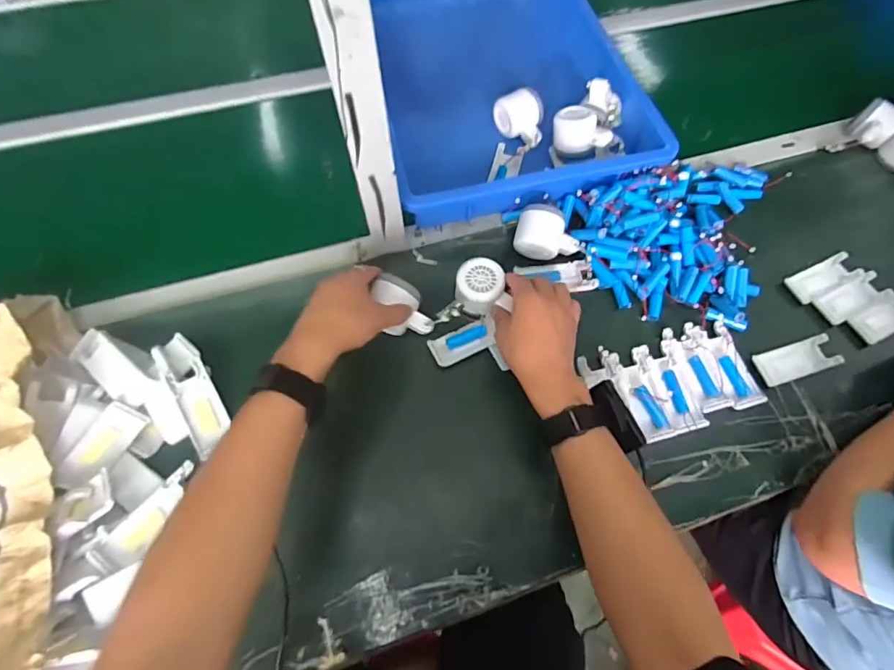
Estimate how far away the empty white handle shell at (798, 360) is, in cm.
56.9
